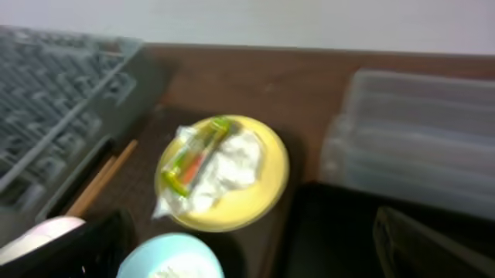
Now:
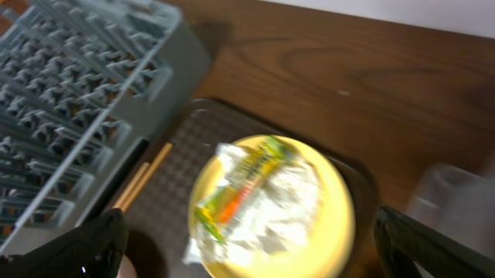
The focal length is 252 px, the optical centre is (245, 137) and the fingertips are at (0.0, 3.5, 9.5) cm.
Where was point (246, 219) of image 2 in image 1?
[205, 176]
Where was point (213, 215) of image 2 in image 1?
[178, 177]
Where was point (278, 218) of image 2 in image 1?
[231, 170]
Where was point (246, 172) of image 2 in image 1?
[202, 141]
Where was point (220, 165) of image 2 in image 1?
[181, 142]
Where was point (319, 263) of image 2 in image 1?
[267, 193]
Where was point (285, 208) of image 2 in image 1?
[235, 162]
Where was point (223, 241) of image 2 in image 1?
[188, 196]
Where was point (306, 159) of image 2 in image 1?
[248, 129]
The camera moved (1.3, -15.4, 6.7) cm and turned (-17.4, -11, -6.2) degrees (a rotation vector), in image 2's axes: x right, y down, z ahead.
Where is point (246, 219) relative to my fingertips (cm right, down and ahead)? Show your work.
Same point in image 1: (205, 176)
Lens distortion: small
Corrected for the turn = (205, 176) rotated by (17.4, 11, 6.2) degrees = (254, 97)
Disparity in y = 97 − 219 = -122 px
Pixels from centre = 97 − 137 = -40 px
Depth = (focal length × move down − pixels from centre × move ahead) / disparity = (252 × (-15.4) − (-40) × 6.7) / (-122) = (-3880.8 − (-268)) / (-122) = -3612.8 / (-122) = 29.6 cm
Right of the camera = (x − centre x) × depth / focal length = (246 − 245) × 29.6 / 252 = 0.1 cm
Down from the camera = (y − centre y) × depth / focal length = (219 − 137) × 29.6 / 252 = 9.6 cm
From the fingertips = (right, down, depth) − fingertips = (0.1, 9.6, 29.6) − (0.0, 3.5, 9.5) = (0.1, 6.1, 20.1) cm
Between the fingers? no
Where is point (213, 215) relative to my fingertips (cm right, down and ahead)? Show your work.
Same point in image 1: (178, 177)
Lens distortion: small
Corrected for the turn = (178, 177) rotated by (17.4, 11, 6.2) degrees = (228, 95)
Disparity in y = 95 − 215 = -120 px
Pixels from centre = 95 − 137 = -42 px
Depth = (focal length × move down − pixels from centre × move ahead) / disparity = (252 × (-15.4) − (-42) × 6.7) / (-120) = (-3880.8 − (-281.4)) / (-120) = -3599.4 / (-120) = 30.0 cm
Right of the camera = (x − centre x) × depth / focal length = (213 − 245) × 30.0 / 252 = -3.8 cm
Down from the camera = (y − centre y) × depth / focal length = (215 − 137) × 30.0 / 252 = 9.3 cm
From the fingertips = (right, down, depth) − fingertips = (-3.8, 9.3, 30.0) − (0.0, 3.5, 9.5) = (-3.8, 5.8, 20.5) cm
Between the fingers? no
